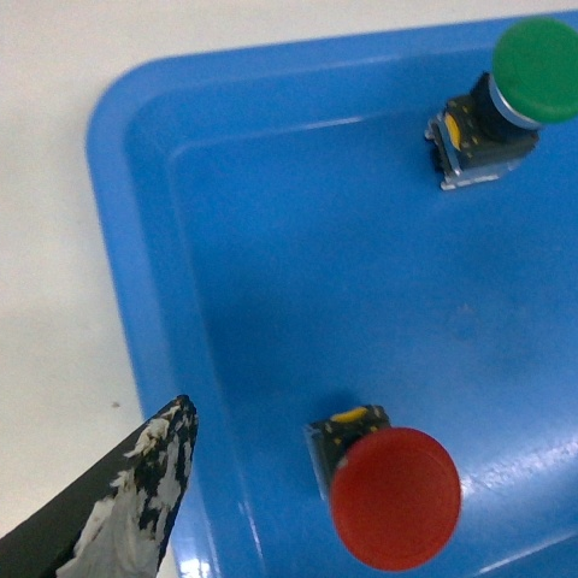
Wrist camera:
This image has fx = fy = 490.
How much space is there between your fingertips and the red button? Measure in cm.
4.9 centimetres
